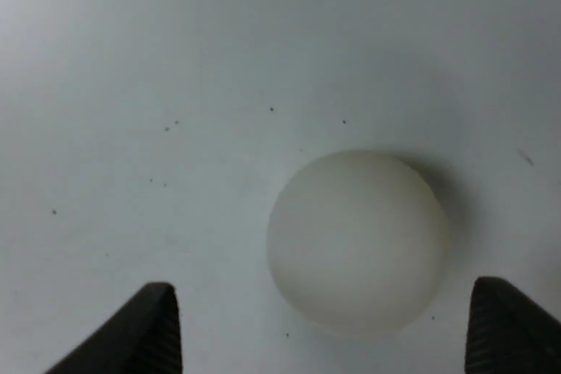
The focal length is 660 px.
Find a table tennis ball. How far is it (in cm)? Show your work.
Location: (359, 225)
Endpoints: (357, 152), (357, 335)
Size in pixels = 335 - 152 = 183 px
True size ≈ 4.7 cm
Depth = focal length * true size / size in pixels = 660 * 4.7 / 183 = 17.0 cm
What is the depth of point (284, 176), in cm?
16.2
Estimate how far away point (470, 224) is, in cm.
16.6
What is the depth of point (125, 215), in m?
0.161
